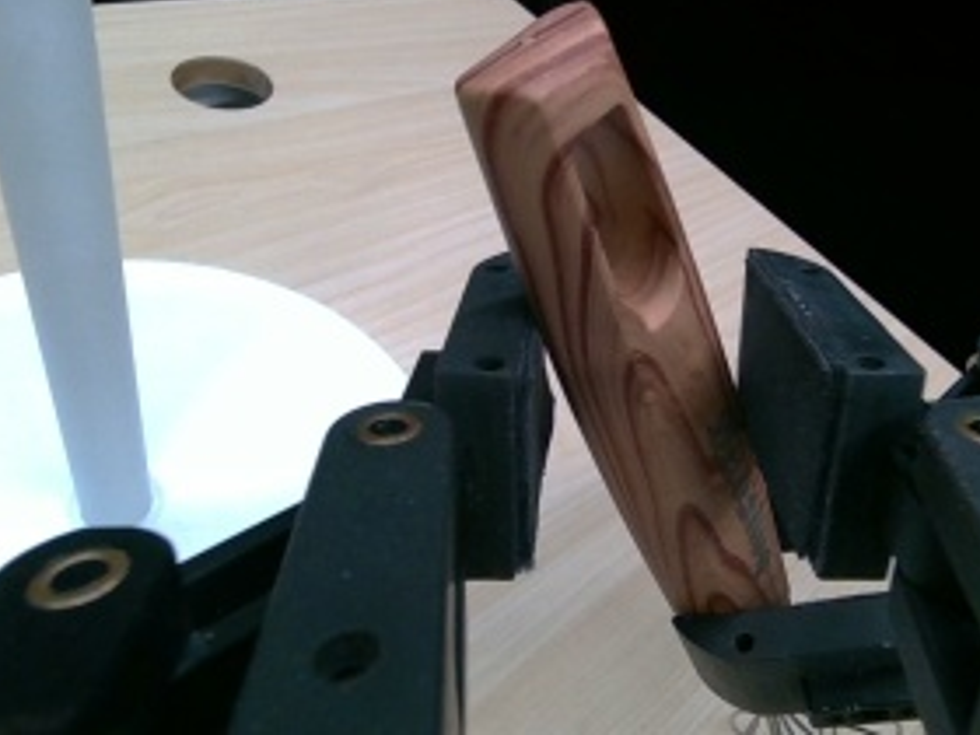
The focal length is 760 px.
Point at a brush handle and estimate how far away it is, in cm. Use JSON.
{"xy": [586, 215], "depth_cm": 8.5}
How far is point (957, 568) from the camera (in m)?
0.07
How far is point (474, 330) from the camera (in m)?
0.09
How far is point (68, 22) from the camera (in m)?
0.13
